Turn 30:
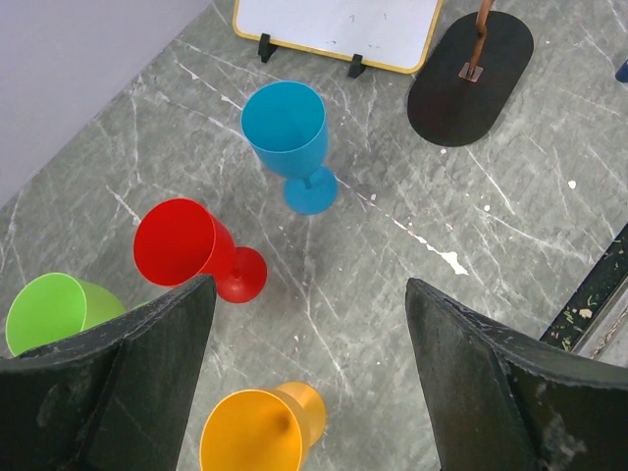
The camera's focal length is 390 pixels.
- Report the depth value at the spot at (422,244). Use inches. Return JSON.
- {"value_in": 18.8}
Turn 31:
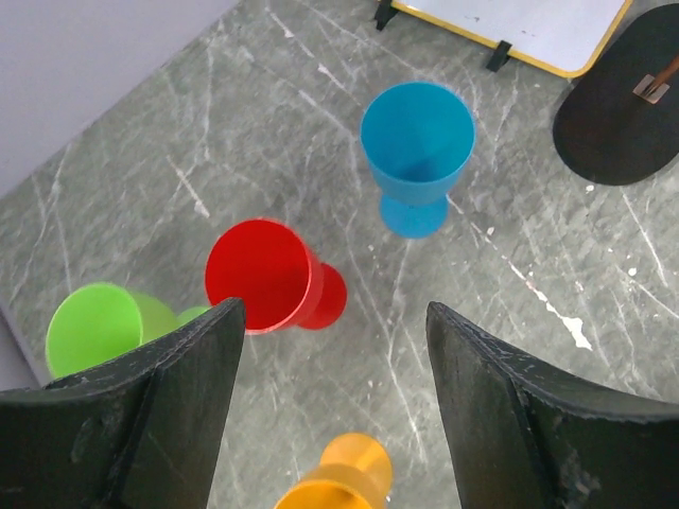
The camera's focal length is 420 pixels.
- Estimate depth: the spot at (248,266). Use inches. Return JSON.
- {"value_in": 13.8}
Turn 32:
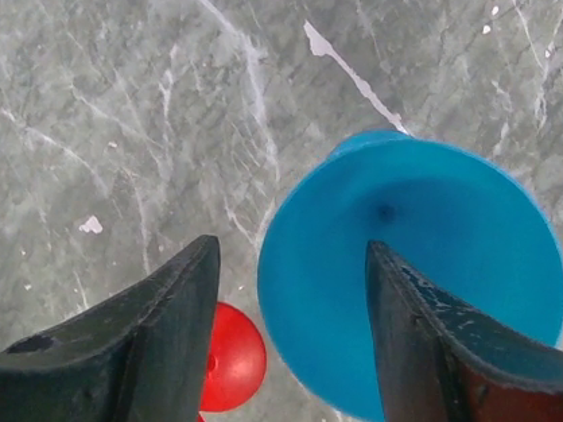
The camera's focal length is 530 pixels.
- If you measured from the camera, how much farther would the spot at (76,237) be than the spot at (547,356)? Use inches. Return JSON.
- {"value_in": 10.3}
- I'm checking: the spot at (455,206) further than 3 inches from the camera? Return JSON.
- {"value": true}
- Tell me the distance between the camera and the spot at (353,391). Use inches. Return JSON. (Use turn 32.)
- {"value_in": 6.1}
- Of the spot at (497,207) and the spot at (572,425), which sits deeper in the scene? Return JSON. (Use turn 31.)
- {"value": "spot at (497,207)"}
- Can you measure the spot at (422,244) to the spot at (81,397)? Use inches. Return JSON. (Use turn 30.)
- {"value_in": 17.6}
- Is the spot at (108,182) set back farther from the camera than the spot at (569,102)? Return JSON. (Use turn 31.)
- {"value": true}
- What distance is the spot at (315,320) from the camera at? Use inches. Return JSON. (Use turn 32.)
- {"value_in": 6.6}
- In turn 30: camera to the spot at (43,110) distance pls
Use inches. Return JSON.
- {"value_in": 22.2}
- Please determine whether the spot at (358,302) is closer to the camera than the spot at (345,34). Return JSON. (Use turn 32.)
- {"value": true}
